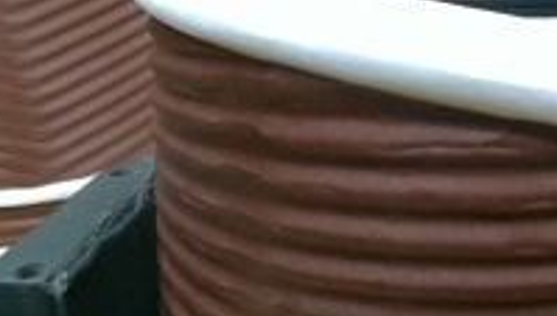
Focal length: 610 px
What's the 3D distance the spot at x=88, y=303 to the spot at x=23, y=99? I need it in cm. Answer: about 8.9 cm
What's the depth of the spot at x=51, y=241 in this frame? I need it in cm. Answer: about 7.4 cm
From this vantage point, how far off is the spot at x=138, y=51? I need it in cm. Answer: about 15.4 cm
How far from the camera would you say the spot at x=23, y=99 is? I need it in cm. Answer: about 14.8 cm
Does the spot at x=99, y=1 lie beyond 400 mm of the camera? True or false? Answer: false
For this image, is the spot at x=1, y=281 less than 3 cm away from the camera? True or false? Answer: false
